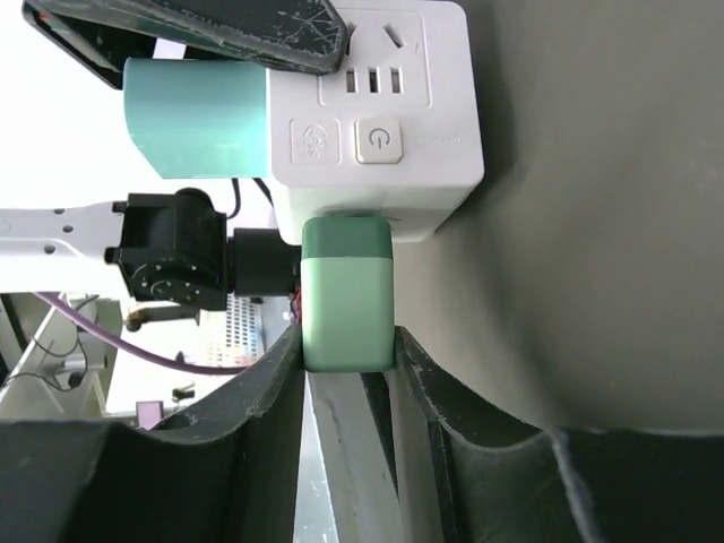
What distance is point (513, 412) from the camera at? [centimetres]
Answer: The depth is 12.9 centimetres.
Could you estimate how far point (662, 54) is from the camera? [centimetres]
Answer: Point (662, 54) sits about 8.3 centimetres away.
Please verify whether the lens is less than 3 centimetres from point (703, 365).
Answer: No.
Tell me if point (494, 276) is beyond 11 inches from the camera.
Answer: No.
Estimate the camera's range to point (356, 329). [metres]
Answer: It's 0.120 metres away.
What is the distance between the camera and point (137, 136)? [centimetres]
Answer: Roughly 10.8 centimetres from the viewpoint.
